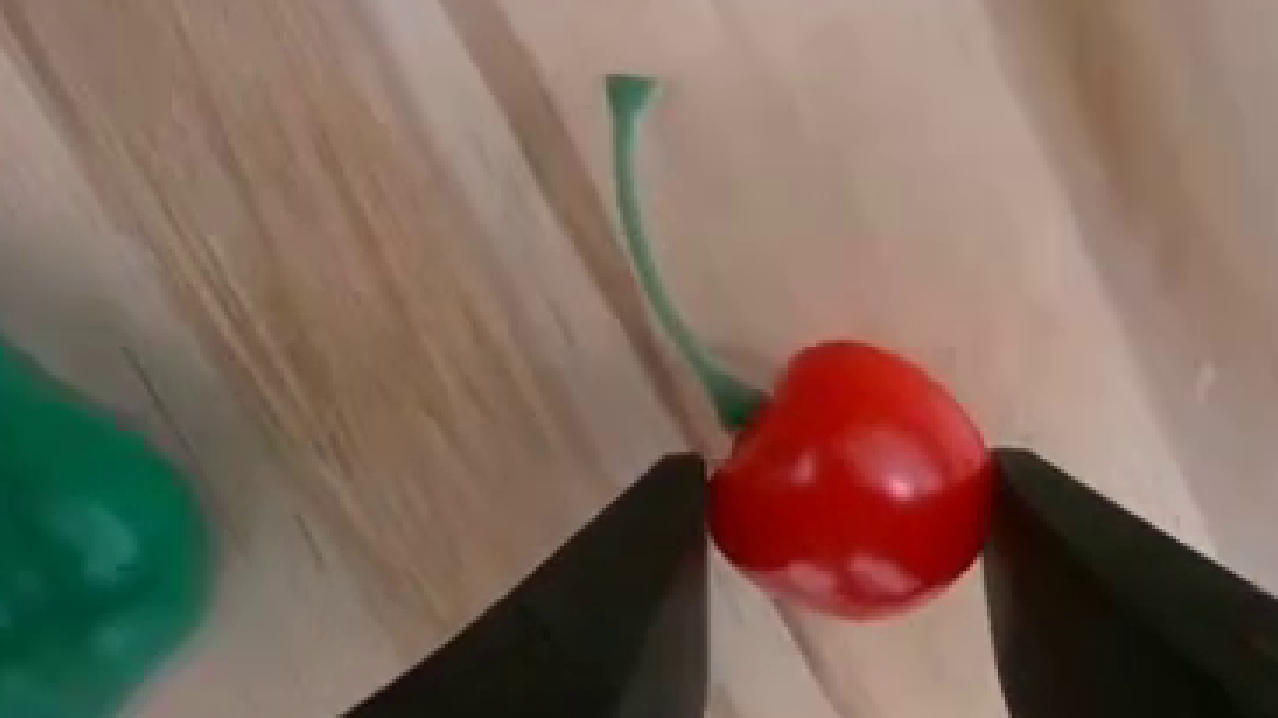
**Question:** Is the red cherry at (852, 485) small enough across to fit between gripper fingers set to 50 millimetres? (yes/no)
**Answer:** Yes.

**Question:** Which way does the red cherry need to move, left or right, to be horizontally centred in the photo?
**Answer:** left

